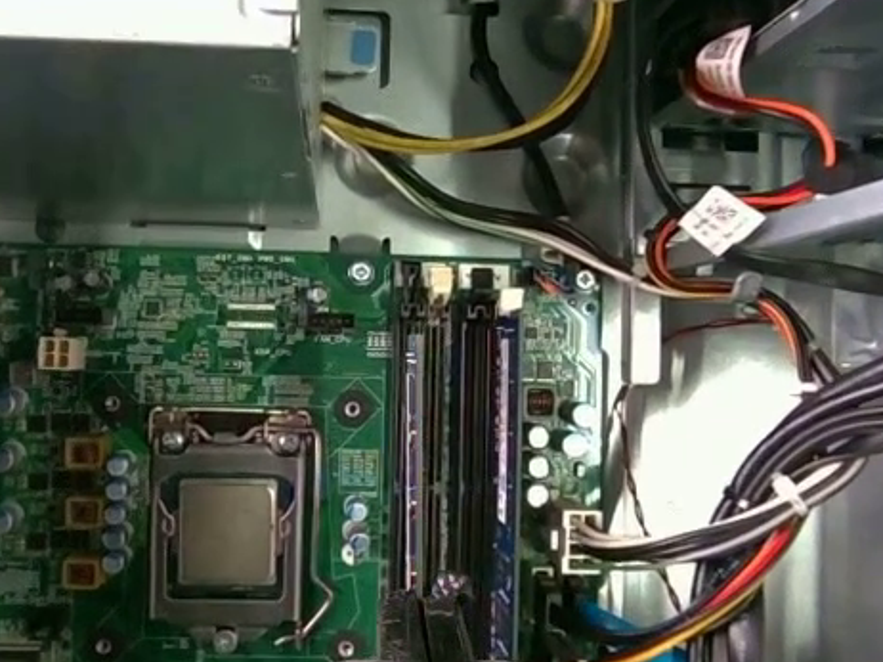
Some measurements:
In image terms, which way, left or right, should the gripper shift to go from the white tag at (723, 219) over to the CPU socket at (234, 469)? left
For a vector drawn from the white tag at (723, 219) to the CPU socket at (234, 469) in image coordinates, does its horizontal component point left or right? left
